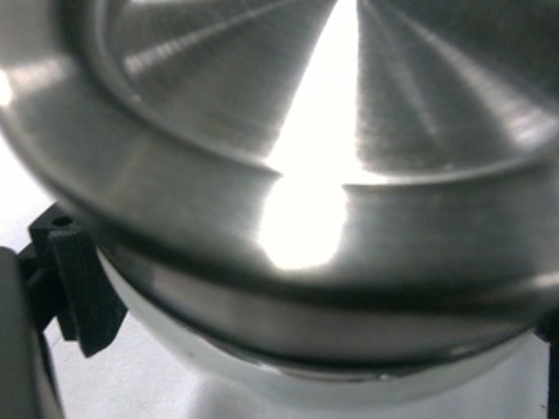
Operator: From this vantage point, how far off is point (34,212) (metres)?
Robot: Around 0.192m.
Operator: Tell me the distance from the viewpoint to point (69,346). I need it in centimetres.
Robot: Around 16.0cm.
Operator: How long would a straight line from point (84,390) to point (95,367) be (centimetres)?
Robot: Approximately 0.9cm.
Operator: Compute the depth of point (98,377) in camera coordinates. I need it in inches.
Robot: 6.1in from the camera.
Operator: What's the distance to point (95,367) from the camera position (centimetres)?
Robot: That's 15.6cm.
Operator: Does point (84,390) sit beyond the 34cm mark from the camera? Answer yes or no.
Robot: No
